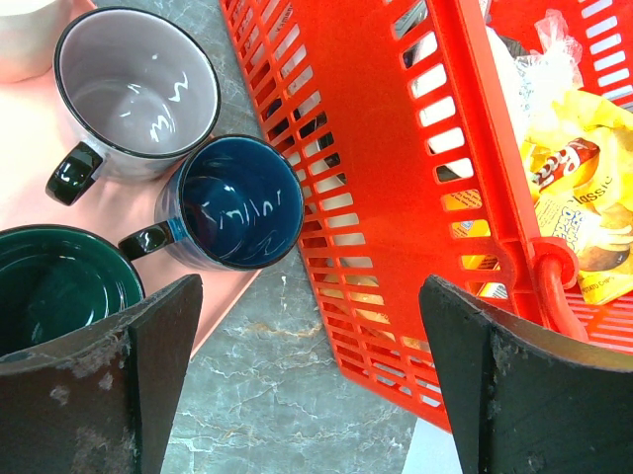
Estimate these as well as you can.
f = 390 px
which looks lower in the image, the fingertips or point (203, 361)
Point (203, 361)
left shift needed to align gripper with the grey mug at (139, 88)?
Yes
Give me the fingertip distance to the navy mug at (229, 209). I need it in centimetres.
19.6
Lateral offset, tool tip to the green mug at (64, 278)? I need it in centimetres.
left by 15.7
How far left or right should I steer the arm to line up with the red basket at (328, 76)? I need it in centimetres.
right by 1.3
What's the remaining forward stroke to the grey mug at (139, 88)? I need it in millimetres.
185
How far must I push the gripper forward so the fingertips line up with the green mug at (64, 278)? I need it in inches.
2.2
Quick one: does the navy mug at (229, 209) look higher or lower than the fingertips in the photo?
Higher
